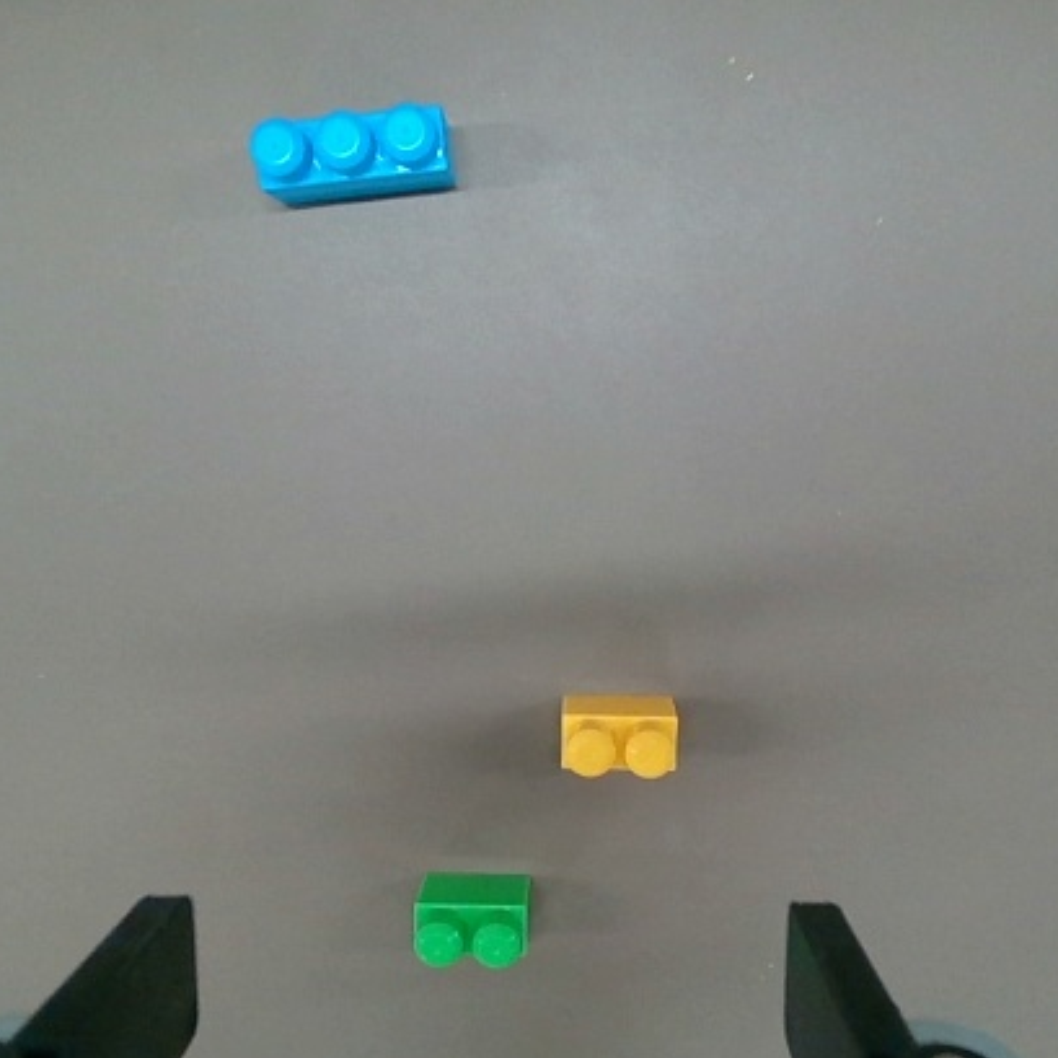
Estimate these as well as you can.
**Question:** Compared to the orange-yellow block at pixel <611, 733>, is the blue brick at pixel <347, 156> more to the left or to the right in this photo?
**Answer:** left

**Question:** Is the green brick at pixel <466, 914> too wide to go between the gripper's fingers at their full opening of 2.7 inches?
**Answer:** no

**Question:** If the orange-yellow block at pixel <611, 733> were slid to the blue brick at pixel <347, 156>, which way would it move in the image, down or up?
**Answer:** up

